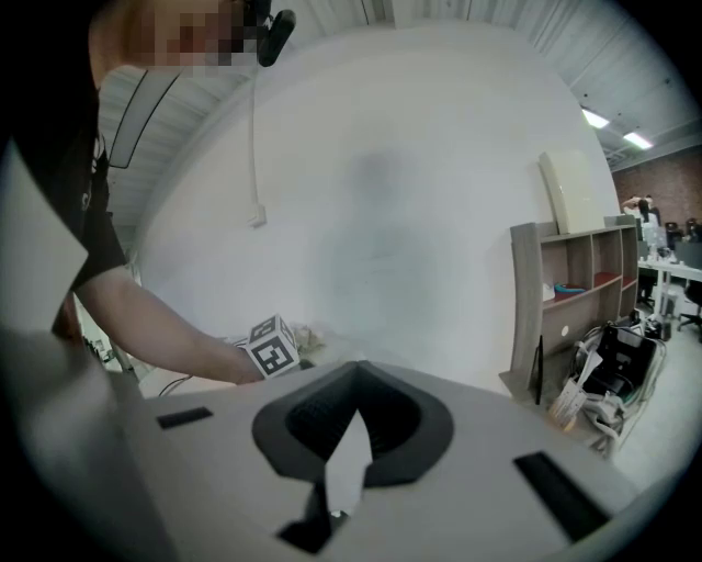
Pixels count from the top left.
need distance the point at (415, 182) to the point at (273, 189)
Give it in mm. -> Close to 618 millimetres.
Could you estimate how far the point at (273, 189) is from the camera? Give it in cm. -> Around 67.5 centimetres.
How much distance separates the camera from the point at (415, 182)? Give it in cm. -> That's 53.3 centimetres.
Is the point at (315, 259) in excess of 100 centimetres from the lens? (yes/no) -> no
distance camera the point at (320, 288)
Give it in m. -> Roughly 0.676 metres.
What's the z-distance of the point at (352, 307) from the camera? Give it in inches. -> Roughly 25.7 inches.
